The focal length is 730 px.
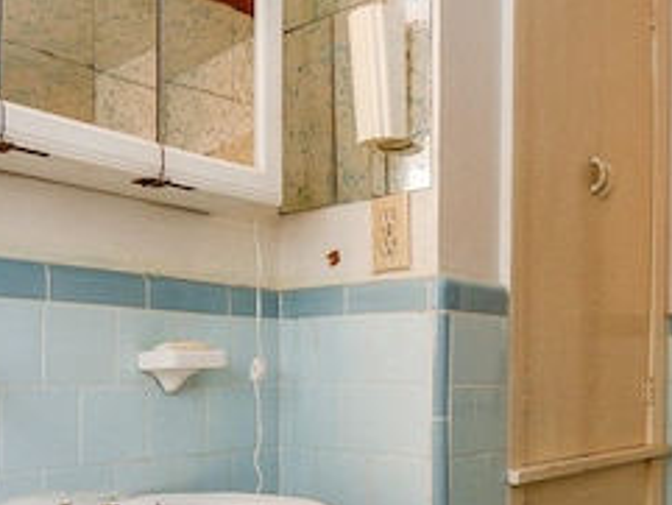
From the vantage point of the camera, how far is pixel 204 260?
1.17 m

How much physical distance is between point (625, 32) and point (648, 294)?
57 centimetres

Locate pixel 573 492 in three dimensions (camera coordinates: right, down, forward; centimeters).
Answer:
(45, 46, 135)

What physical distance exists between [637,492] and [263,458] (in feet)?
2.96

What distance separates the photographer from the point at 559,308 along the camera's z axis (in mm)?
1367

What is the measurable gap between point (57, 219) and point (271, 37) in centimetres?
43

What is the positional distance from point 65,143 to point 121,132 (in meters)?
0.09

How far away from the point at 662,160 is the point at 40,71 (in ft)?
4.57

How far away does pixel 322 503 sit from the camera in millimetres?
1120

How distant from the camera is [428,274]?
3.57 feet

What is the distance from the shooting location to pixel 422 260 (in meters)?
1.10

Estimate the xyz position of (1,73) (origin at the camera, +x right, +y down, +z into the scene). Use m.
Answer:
(-0.39, -0.20, 0.90)

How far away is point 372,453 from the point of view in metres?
1.11

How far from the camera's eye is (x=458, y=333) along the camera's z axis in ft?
3.57

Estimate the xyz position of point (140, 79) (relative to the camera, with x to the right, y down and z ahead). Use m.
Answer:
(-0.27, -0.23, 1.06)

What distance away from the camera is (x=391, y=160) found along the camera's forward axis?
118 centimetres

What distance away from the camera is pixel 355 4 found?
127 centimetres

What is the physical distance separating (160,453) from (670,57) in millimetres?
1507
